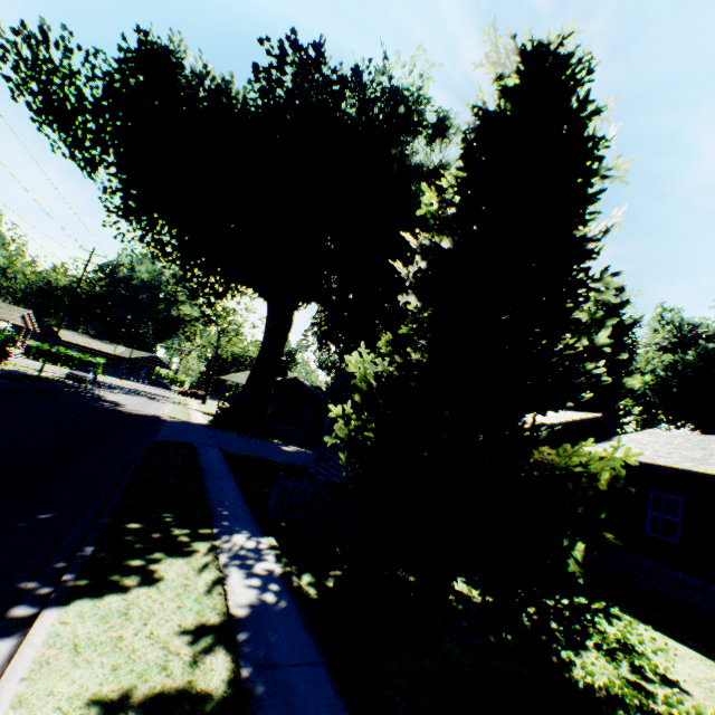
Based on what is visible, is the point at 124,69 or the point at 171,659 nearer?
the point at 171,659

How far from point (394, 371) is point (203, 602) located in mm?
5458

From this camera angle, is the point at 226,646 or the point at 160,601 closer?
the point at 226,646

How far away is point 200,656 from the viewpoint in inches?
158

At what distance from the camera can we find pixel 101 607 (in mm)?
4379

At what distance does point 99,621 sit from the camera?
4.13m

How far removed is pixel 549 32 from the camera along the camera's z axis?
27.0 feet

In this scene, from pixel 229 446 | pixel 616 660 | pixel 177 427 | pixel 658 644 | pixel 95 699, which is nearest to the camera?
pixel 95 699

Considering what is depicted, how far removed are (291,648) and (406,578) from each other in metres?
4.36

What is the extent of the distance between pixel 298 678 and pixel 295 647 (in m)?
0.54

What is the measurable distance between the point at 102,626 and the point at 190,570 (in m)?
1.77

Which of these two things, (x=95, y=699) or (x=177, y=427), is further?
(x=177, y=427)

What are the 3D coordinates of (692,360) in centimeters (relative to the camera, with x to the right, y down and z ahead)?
(4025, 34, 4300)

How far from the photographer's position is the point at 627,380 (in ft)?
120

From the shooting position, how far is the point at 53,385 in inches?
1089

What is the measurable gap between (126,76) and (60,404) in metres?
21.1

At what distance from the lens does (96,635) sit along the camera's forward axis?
3.92 meters

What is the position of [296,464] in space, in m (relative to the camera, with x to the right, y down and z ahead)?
(-3.58, 6.27, 21.02)

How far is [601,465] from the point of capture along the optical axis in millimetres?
6879

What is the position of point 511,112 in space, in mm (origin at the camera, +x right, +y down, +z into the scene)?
(3315, -5292, 7715)

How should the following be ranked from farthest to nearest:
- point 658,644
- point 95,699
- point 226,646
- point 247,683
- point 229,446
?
point 229,446 > point 658,644 > point 226,646 > point 247,683 > point 95,699

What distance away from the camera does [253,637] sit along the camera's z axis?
4.59 m

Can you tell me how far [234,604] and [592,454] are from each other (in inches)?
265
